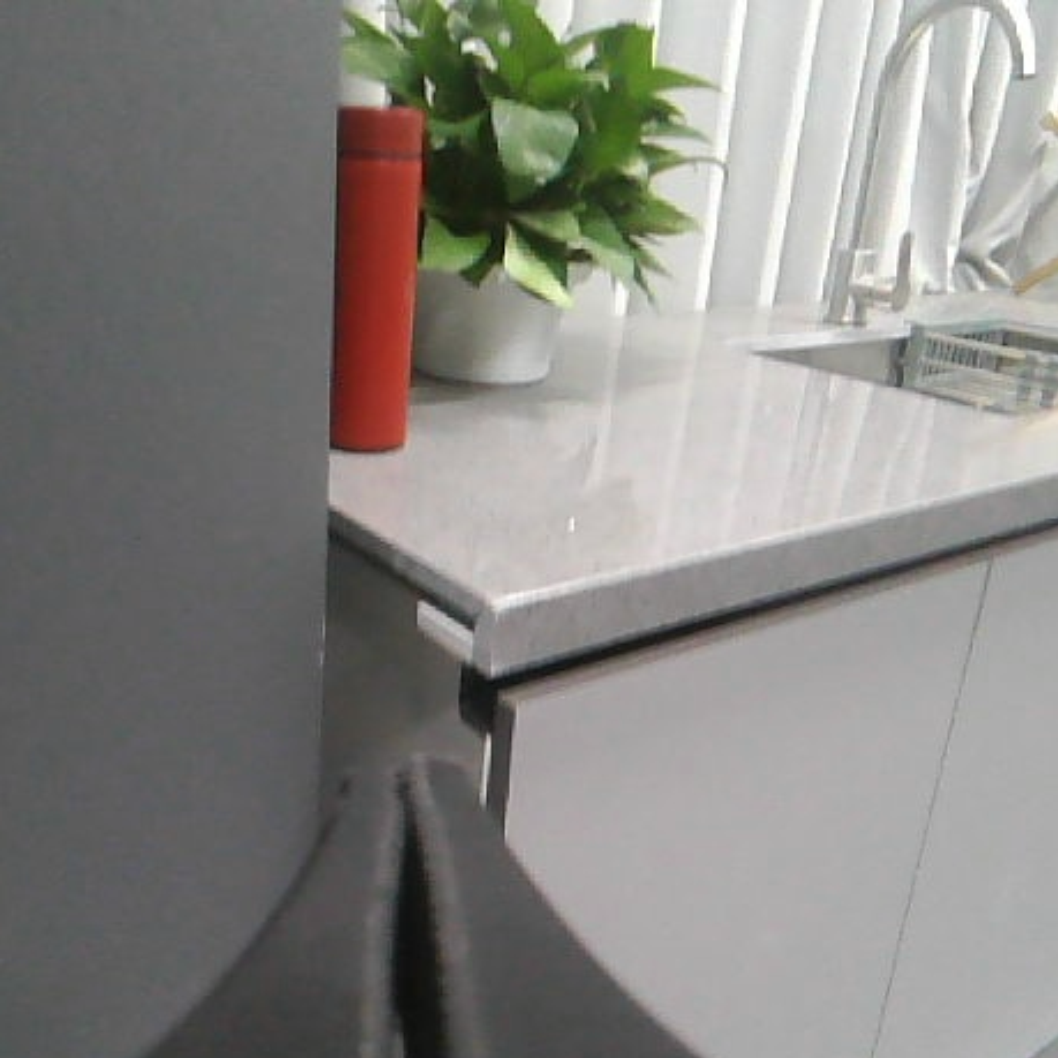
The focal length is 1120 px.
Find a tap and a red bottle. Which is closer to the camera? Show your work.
Tap: at (847, 305), depth ≈ 155.1 cm
Red bottle: at (381, 139), depth ≈ 74.6 cm
Comparison: 74.6 < 155.1
Closer to the camera: red bottle
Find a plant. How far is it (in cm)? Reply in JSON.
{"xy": [549, 132], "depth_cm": 93.3}
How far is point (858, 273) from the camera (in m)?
1.526
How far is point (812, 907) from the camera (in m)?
0.908
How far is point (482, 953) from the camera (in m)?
0.079
